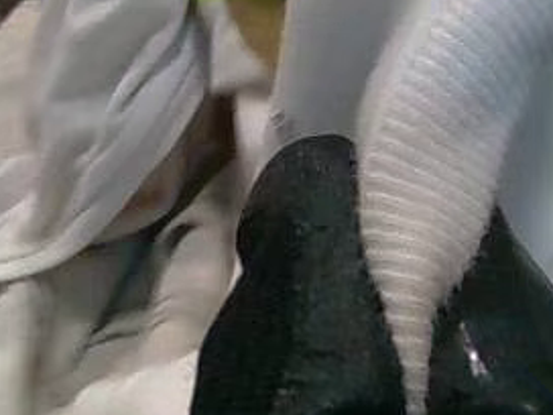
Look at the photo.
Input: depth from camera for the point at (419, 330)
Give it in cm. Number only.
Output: 6.4
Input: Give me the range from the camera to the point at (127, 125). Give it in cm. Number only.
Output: 26.2
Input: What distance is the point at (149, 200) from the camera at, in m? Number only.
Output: 0.286
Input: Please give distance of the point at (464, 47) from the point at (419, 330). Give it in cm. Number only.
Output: 2.2
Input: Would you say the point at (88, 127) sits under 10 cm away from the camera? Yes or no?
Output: no
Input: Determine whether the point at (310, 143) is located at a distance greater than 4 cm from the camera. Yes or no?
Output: yes
